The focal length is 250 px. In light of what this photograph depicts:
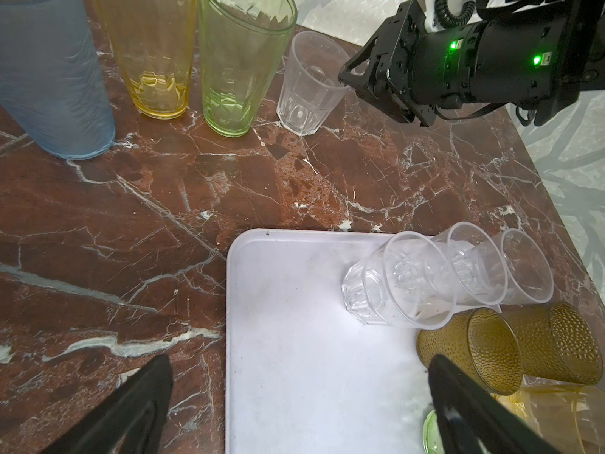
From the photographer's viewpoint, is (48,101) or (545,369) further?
(545,369)

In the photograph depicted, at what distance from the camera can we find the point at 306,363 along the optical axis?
25.7cm

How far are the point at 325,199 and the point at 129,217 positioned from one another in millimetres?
222

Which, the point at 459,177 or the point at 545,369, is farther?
the point at 459,177

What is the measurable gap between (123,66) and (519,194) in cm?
69.7

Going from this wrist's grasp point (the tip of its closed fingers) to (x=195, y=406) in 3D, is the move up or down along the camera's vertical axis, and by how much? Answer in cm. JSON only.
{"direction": "down", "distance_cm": 9.0}

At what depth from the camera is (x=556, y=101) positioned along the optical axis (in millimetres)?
178

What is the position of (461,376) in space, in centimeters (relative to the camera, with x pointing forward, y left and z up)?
(8.1, -5.0, -4.4)

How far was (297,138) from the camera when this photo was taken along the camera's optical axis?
0.36 metres

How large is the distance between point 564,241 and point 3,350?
0.84 metres

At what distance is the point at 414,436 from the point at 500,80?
1.052 feet

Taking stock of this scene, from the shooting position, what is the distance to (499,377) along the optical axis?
24.0cm

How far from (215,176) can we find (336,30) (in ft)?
1.38

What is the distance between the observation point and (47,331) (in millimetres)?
198

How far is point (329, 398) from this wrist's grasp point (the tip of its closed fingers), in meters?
0.19

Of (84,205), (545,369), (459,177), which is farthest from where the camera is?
(459,177)

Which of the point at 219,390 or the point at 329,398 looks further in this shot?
the point at 329,398

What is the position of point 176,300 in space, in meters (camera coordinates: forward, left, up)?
(0.237, 0.117, -0.064)

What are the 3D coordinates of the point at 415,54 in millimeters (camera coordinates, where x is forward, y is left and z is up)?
(230, -103, 146)

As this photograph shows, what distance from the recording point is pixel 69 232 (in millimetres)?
226

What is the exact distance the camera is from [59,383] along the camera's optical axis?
19.0 centimetres

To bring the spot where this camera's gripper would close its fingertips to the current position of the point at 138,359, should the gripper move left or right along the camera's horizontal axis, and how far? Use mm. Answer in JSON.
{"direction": "left", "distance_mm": 135}

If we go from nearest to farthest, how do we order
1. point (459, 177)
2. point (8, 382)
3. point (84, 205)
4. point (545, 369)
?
point (8, 382) < point (84, 205) < point (545, 369) < point (459, 177)

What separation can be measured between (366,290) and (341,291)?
0.191ft

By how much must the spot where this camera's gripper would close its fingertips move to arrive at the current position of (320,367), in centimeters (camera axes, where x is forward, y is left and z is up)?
(16.6, -1.9, -8.3)

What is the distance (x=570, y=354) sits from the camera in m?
0.26

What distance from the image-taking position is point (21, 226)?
0.21m
